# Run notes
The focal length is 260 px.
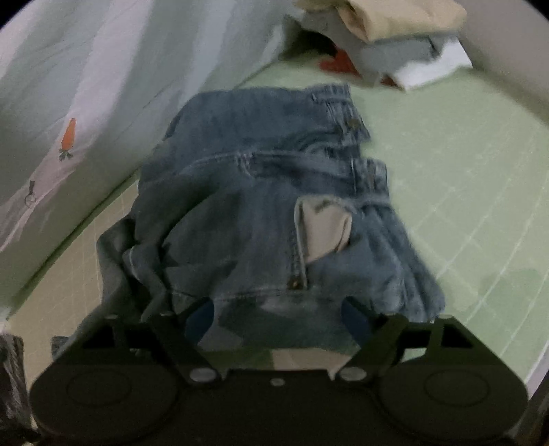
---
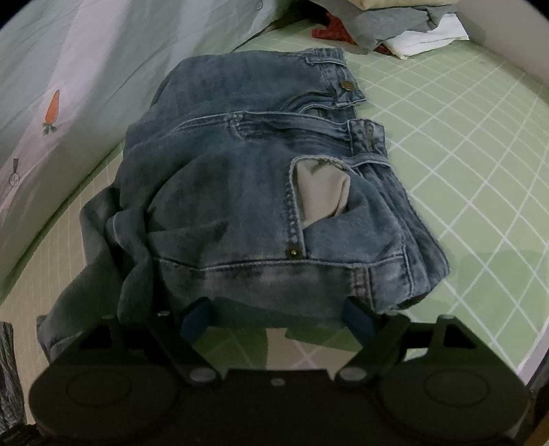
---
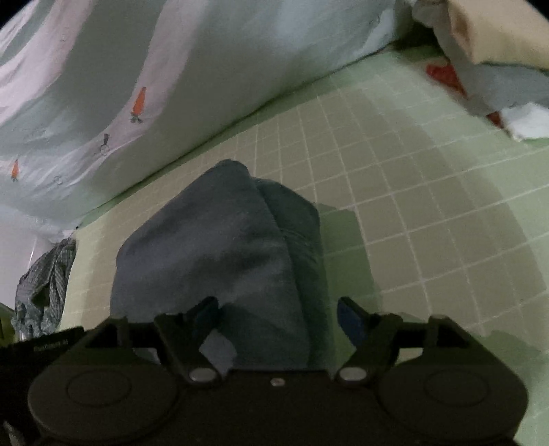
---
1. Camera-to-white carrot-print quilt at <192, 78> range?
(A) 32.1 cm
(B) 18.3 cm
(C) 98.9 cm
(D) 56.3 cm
(A)
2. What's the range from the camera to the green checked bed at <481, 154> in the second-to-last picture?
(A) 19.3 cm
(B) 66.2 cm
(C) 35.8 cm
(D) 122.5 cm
(A)
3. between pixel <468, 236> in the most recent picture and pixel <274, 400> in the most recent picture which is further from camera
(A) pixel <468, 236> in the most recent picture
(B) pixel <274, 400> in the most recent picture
(A)
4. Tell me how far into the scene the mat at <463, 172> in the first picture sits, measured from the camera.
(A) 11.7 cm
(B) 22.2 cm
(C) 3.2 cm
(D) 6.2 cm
(B)
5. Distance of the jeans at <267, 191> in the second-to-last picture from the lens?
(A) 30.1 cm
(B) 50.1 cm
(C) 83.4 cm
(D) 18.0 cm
(D)
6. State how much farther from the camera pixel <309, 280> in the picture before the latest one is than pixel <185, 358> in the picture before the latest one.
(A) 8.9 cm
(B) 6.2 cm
(A)
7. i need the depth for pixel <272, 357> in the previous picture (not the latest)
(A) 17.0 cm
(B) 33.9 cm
(A)
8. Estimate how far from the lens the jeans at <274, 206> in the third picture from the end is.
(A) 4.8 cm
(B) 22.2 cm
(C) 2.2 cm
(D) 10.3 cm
(B)
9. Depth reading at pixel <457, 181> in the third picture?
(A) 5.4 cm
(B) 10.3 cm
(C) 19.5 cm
(C)
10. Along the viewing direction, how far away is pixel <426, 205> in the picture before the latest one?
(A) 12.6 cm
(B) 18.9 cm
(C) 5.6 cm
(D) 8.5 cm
(B)
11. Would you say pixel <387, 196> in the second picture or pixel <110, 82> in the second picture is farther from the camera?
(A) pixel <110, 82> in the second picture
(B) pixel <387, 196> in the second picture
(A)
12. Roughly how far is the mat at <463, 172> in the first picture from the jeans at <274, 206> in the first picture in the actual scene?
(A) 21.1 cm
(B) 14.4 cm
(A)
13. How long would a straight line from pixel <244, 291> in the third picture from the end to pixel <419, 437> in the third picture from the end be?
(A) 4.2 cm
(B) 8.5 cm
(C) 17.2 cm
(C)
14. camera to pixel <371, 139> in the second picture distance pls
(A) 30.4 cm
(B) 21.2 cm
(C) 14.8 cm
(B)
